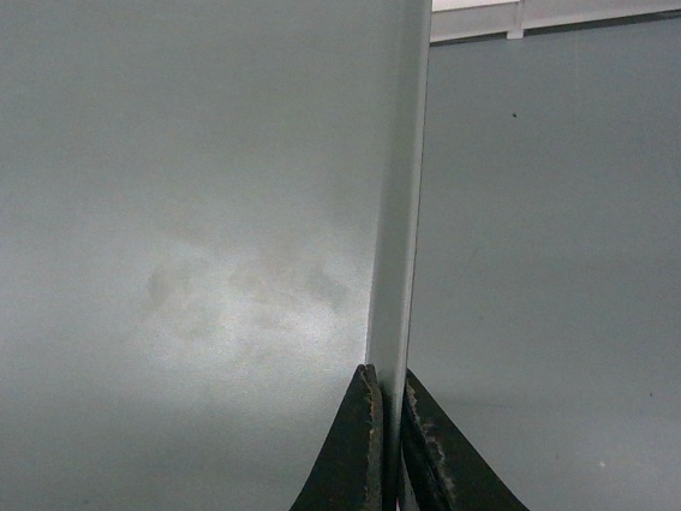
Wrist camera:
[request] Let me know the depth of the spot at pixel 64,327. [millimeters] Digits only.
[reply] 122
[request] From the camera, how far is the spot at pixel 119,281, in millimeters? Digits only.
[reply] 124
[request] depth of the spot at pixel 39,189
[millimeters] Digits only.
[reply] 140
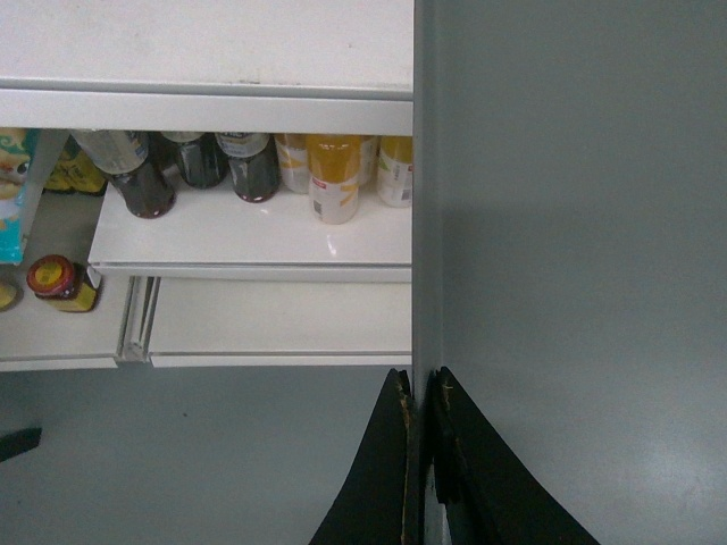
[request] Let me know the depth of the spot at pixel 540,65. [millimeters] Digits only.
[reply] 136
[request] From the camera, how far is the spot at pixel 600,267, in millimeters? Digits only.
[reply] 116
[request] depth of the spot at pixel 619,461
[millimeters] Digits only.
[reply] 105
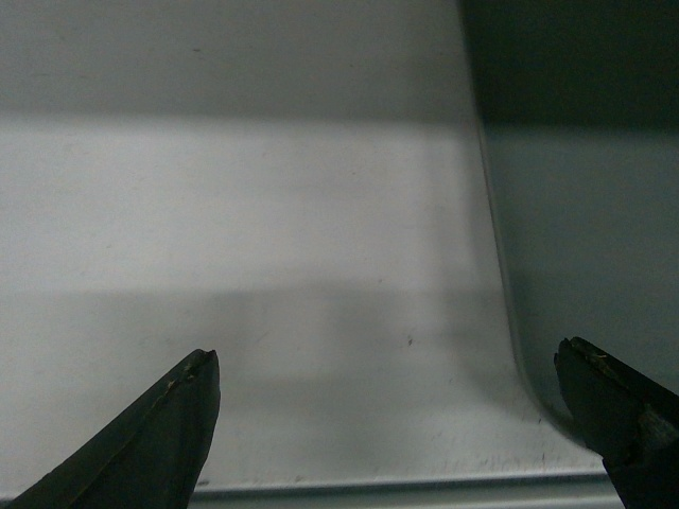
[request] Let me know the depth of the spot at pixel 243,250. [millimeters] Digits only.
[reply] 158
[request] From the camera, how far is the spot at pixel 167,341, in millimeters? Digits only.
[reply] 144
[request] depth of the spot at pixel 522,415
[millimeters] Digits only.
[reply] 144
